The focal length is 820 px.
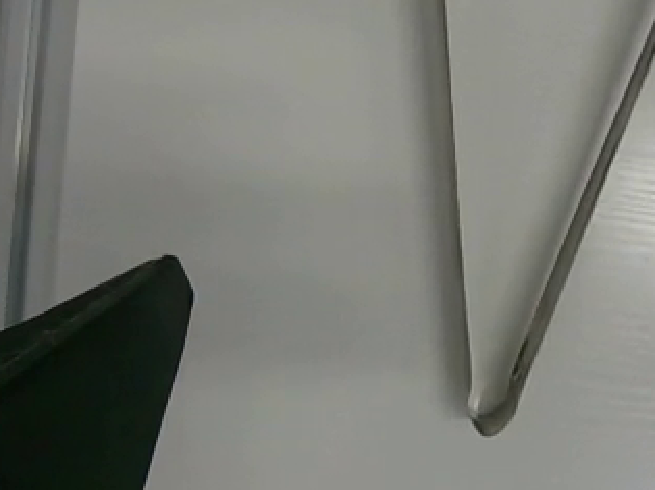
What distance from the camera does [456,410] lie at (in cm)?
35.4

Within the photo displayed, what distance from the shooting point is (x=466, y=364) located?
1.153 ft

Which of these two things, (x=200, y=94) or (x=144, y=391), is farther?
(x=200, y=94)

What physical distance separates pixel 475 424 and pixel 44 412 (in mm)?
271

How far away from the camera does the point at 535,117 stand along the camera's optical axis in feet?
1.107

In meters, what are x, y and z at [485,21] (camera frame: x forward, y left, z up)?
(0.337, -0.067, 0.096)

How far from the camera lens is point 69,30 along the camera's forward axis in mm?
366

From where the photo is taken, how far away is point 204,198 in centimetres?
36.3

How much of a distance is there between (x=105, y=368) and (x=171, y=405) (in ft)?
0.842

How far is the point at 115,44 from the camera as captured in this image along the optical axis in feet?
1.192

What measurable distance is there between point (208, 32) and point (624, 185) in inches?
7.52

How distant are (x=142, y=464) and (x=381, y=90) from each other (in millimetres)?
237

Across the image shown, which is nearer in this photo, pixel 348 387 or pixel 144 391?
pixel 144 391

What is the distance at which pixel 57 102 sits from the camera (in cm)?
37.0

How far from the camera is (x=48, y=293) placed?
14.86 inches

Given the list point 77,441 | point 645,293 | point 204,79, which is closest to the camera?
point 77,441

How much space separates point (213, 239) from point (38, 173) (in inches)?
3.20

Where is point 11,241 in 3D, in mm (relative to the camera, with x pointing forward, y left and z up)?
(378, 135, 2)

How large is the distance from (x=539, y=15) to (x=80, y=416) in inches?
10.89

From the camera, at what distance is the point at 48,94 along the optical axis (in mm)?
370

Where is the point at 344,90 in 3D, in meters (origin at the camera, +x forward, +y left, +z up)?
(0.350, -0.007, 0.067)

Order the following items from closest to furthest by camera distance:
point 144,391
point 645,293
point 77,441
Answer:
point 77,441
point 144,391
point 645,293

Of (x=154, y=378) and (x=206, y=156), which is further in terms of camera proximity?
(x=206, y=156)
